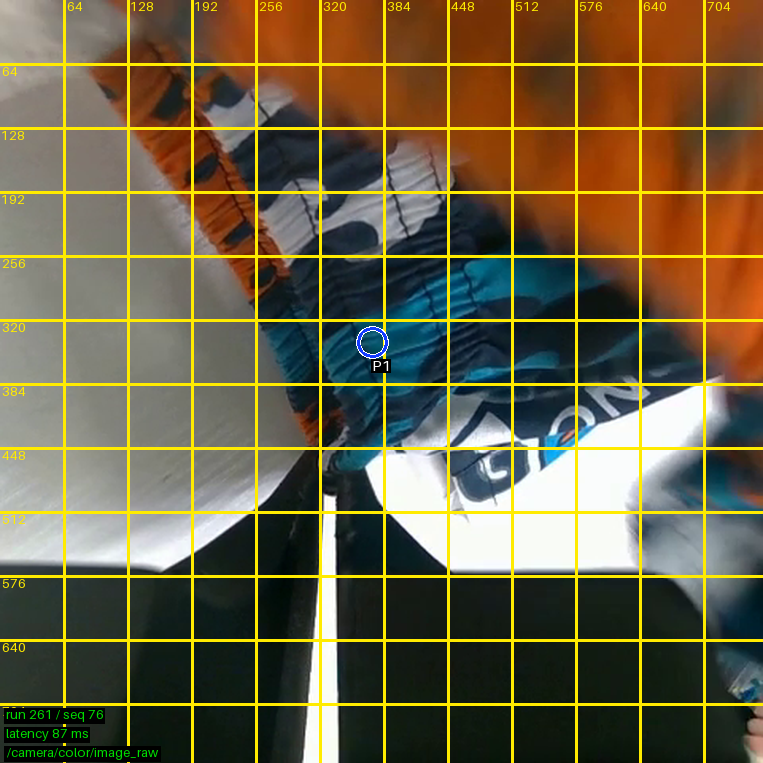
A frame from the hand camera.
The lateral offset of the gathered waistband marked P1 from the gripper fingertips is 0.8 cm right.
